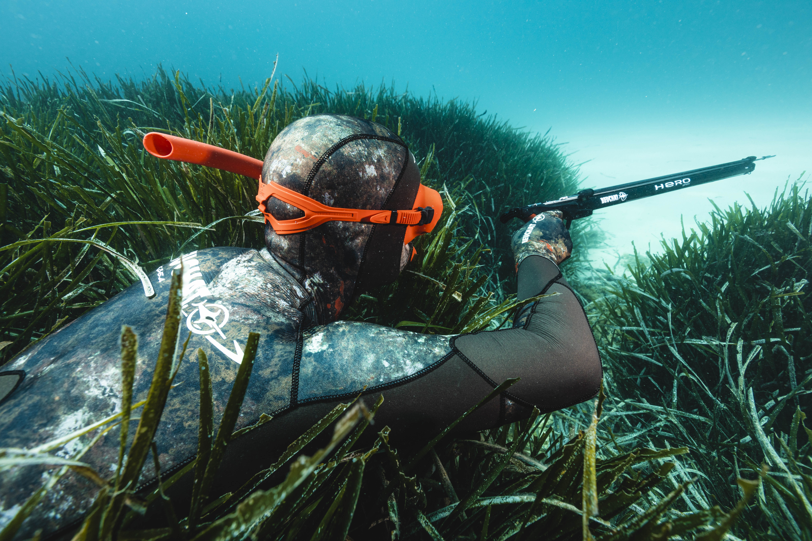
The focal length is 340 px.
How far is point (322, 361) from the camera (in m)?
0.299
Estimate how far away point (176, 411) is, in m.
0.256
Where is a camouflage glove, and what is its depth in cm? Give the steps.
Pixel: (542, 238)
Endpoints: (511, 247), (568, 231)
Span in the image = sqrt((568 - 511)**2 + (247 - 231)**2) = 59 px
Physical span ~ 10.6 cm
Distance from the camera = focal length * physical span / span in the image = 340 * 10.6 / 59 = 61.1 cm
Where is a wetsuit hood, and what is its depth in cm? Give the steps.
Pixel: (342, 184)
Endpoints: (338, 116), (338, 315)
Span in the image = 315 - 116 = 199 px
Physical span ~ 22.3 cm
Distance from the camera = focal length * physical span / span in the image = 340 * 22.3 / 199 = 38.1 cm
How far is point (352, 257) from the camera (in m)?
0.395
